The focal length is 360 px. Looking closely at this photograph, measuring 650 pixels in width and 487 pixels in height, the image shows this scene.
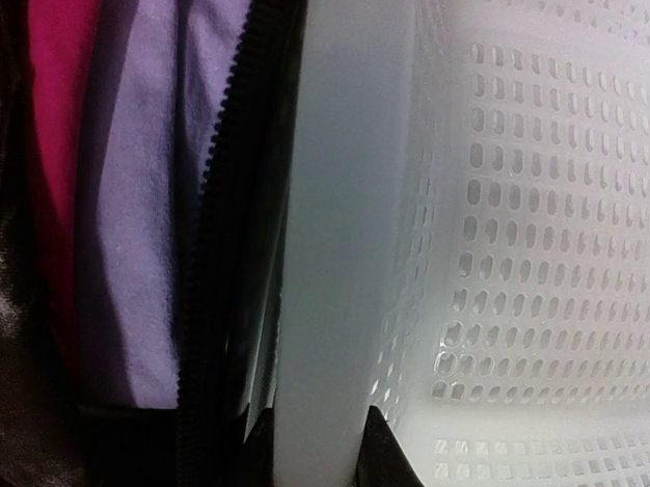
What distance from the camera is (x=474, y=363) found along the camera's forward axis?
0.532ft

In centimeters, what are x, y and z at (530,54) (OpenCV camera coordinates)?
(9.8, -9.0, 13.5)

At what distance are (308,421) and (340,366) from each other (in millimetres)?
14

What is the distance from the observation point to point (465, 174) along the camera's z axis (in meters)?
0.150

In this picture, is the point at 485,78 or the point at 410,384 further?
the point at 410,384

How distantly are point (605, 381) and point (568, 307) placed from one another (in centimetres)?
6.4

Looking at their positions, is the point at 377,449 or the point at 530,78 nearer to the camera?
the point at 377,449

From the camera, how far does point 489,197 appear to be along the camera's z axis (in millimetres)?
149

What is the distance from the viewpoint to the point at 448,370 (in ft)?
0.539

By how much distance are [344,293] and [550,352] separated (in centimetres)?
15.6

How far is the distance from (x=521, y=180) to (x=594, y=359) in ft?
0.365

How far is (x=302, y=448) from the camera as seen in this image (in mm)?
65

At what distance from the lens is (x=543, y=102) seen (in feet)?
0.453

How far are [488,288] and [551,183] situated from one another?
5.9 centimetres

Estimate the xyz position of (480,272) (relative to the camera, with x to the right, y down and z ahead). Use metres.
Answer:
(0.072, 0.013, 0.155)

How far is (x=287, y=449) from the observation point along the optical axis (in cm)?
6.5

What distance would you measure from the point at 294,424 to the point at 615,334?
18.7 cm

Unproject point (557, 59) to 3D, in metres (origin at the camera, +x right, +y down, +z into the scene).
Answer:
(0.113, -0.089, 0.133)

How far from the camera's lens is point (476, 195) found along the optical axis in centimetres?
15.0

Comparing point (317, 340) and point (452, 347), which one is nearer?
point (317, 340)

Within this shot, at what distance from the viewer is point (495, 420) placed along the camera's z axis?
0.545 ft
